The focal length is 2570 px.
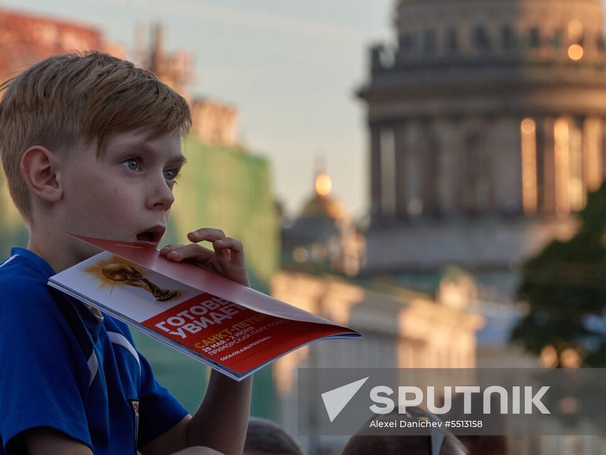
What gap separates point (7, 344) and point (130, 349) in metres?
0.56

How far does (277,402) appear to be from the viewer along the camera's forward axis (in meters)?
72.2

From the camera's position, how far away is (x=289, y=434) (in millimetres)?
7882

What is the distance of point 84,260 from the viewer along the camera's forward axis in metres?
4.90

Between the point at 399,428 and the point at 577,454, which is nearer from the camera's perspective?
the point at 399,428

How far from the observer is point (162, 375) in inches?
2255

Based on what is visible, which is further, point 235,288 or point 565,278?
point 565,278

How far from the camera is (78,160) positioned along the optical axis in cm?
491

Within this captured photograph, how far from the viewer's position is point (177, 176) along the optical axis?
5.11m

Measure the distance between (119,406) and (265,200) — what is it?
6607cm

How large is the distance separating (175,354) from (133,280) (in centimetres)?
5298

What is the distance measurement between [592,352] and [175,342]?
191 ft

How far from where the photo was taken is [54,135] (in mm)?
4887

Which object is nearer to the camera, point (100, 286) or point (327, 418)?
point (100, 286)

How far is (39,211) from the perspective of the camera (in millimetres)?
5009

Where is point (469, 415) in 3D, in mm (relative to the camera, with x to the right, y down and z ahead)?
(419, 471, 6457)

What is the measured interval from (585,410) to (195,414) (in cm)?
5212

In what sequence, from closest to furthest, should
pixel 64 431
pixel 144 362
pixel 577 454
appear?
pixel 64 431
pixel 144 362
pixel 577 454

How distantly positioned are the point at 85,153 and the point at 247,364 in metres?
0.54

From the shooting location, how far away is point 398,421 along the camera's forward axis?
19.7ft

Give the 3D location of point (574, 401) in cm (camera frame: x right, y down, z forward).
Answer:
(621, 399, 5898)

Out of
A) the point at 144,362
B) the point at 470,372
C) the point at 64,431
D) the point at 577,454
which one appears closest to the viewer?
the point at 64,431

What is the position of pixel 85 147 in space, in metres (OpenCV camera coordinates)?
(-0.41, -0.15, 4.89)
